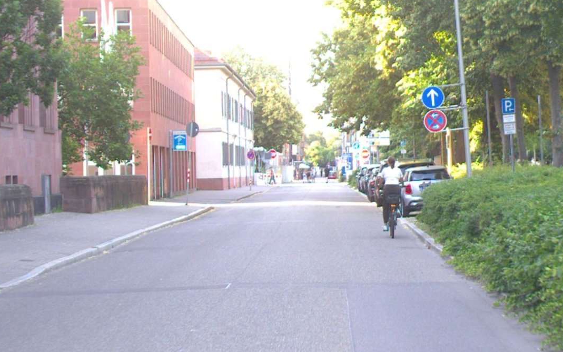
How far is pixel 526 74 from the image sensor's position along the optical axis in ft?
188

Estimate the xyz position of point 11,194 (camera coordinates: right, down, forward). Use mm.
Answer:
(-5766, 382, 38797)

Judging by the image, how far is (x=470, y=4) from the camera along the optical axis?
5442 centimetres

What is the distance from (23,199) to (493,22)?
1617 cm

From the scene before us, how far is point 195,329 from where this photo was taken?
675 inches

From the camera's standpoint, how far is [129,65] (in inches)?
2395

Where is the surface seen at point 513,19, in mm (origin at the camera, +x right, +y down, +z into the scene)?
(6111, -4087, 47445)

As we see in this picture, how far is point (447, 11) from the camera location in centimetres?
5540

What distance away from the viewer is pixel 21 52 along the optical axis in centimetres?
3783

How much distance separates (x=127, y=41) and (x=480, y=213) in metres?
38.9

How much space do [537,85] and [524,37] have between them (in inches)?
396

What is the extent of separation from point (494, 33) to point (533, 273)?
34.2 meters

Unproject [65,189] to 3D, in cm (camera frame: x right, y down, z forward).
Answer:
(-616, 38, 5178)

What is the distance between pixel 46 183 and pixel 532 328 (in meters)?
33.0

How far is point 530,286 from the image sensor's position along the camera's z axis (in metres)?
18.2

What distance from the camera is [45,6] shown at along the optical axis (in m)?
37.2

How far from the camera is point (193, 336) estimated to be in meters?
16.5
